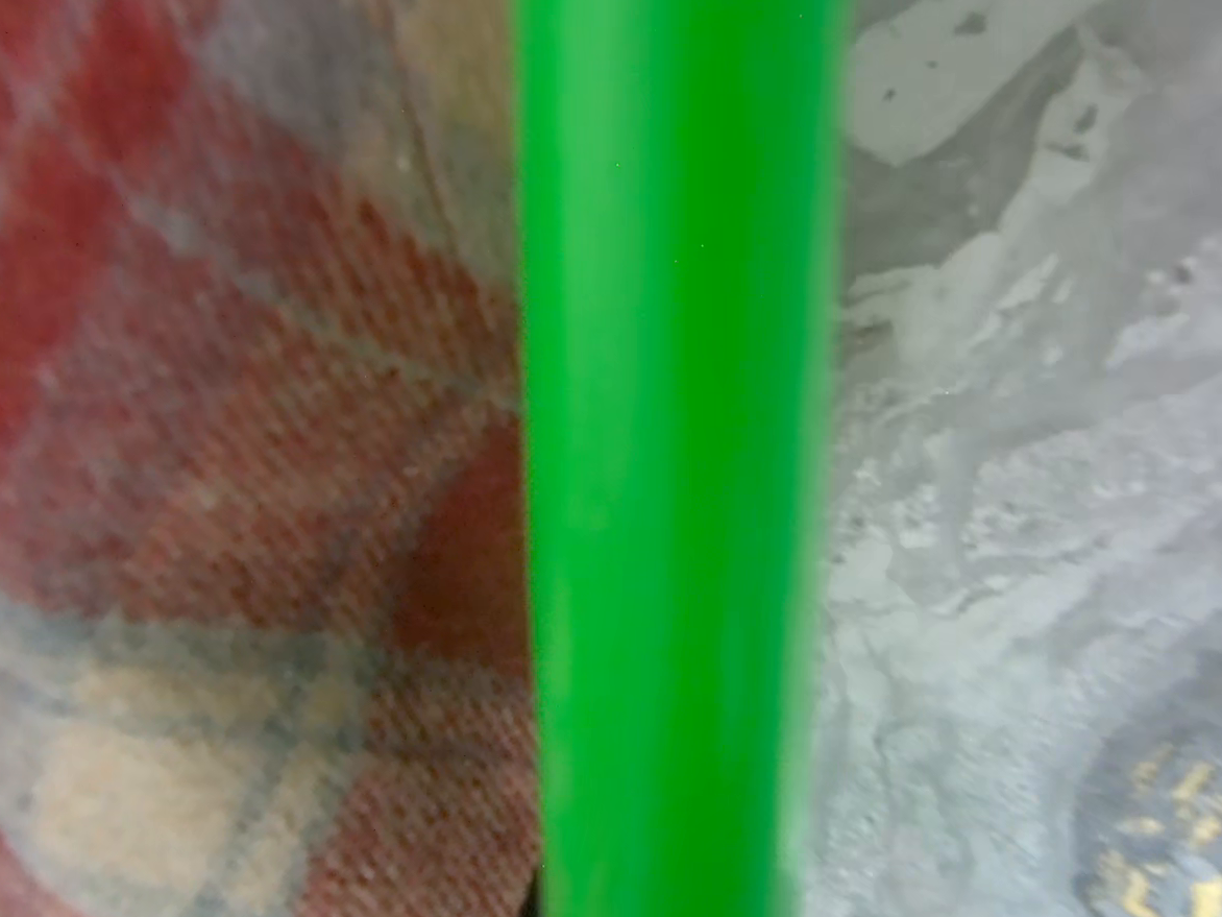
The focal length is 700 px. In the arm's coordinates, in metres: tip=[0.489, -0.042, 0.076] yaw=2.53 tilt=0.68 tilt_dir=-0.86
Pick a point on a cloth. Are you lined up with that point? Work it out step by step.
Cloth: pixel (112, 56)
Going straight down, the gripper lands at: (818, 596)
Error right in the picture ≈ -0.019 m
Error up in the picture ≈ 0.084 m
Picture right, in the arm's axes = (cos(yaw), sin(yaw)) = (cos(2.53), sin(2.53)) = (-0.819, 0.574)
Picture up, in the arm's axes = (-sin(yaw), cos(yaw)) = (-0.574, -0.819)
Move = error right × picture right + error up × picture up = -0.019 × (-0.819, 0.574) + 0.084 × (-0.574, -0.819) = (-0.033, -0.080) m
Target = tip + move = (0.489, -0.042) + (-0.033, -0.080) = (0.456, -0.122) m
Distance to move = √((-0.033)² + (-0.080)²) = 0.087 m
Lined up (within 0.02 m)? 0.087 ≥ 0.02, so no
